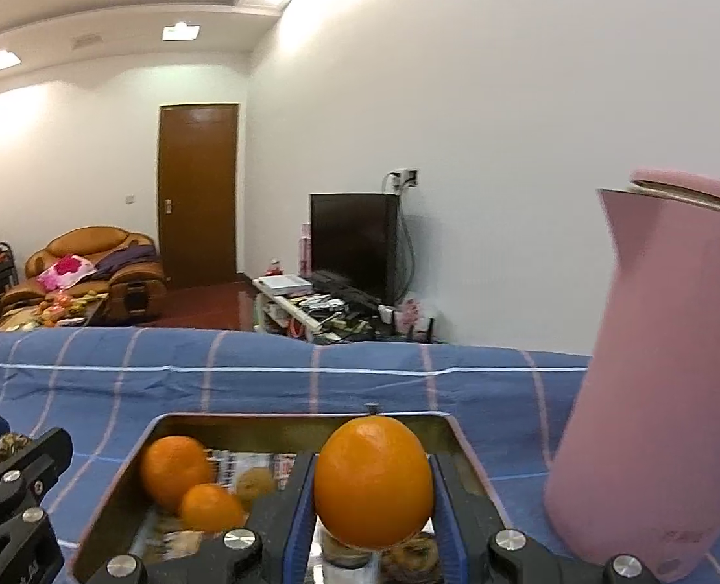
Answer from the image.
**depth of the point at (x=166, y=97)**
About 363 centimeters.

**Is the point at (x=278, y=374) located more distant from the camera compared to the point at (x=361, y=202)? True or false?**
False.

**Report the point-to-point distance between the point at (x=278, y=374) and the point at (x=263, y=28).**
About 422 centimeters.

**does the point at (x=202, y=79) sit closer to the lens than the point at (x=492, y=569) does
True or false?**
False.

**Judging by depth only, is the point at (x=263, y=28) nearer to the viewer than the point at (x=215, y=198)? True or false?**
True.

